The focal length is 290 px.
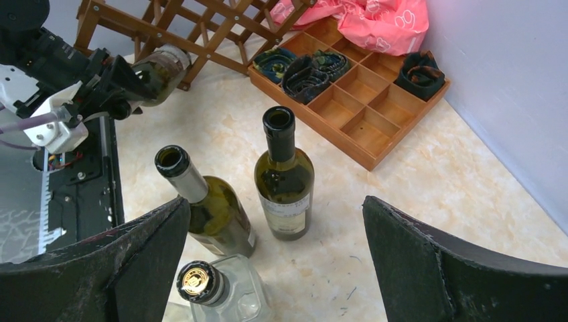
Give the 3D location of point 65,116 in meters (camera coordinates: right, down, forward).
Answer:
(-0.229, -0.049, 0.300)

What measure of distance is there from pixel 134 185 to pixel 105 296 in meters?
0.550

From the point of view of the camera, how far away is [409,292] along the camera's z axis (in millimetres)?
96

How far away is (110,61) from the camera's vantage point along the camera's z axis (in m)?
0.388

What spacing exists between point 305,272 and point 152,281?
15.69 inches

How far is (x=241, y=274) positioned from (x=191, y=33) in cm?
54.5

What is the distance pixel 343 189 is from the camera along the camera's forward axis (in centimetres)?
54.0

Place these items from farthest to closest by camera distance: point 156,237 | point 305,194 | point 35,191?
point 35,191, point 305,194, point 156,237

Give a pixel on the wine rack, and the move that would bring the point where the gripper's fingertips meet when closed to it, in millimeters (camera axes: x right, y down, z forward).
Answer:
(201, 27), offset (-176, -316, 478)

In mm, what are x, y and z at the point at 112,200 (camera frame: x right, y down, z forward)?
(-331, 73, 553)

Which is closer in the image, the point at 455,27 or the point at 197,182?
the point at 197,182

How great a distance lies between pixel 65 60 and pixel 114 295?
361mm

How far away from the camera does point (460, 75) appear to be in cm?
59.1

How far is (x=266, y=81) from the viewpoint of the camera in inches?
24.74

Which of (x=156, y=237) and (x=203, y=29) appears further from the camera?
(x=203, y=29)

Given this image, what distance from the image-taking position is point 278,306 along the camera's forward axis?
448 mm

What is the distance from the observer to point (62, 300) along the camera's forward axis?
0.062 m

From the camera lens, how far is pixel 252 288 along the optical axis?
0.285 m
